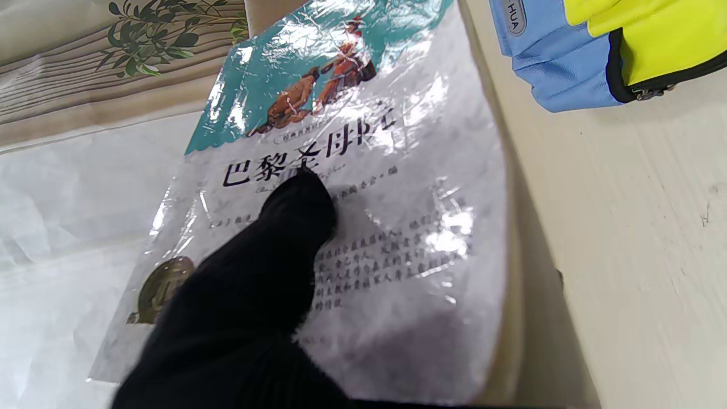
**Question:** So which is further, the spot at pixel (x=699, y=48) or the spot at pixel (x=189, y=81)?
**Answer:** The spot at pixel (x=189, y=81)

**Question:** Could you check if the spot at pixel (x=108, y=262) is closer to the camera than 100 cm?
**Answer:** Yes

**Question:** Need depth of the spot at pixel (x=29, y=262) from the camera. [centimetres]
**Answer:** About 59.7 cm

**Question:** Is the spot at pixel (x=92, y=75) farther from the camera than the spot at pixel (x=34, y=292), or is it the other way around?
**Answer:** The spot at pixel (x=92, y=75)

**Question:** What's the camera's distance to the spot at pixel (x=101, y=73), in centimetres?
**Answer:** About 69.0 cm

